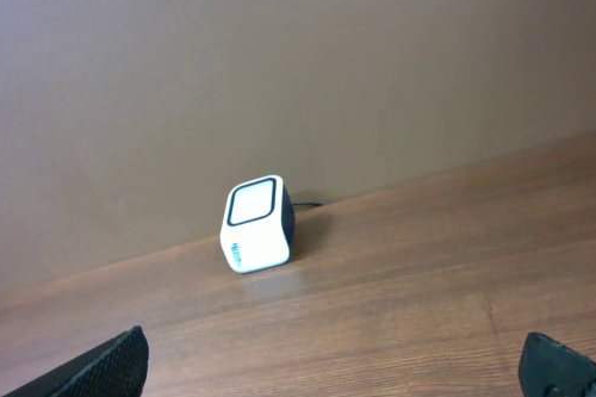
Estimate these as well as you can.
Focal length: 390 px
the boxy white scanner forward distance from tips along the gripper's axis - 394mm
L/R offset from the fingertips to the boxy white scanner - Left 102mm
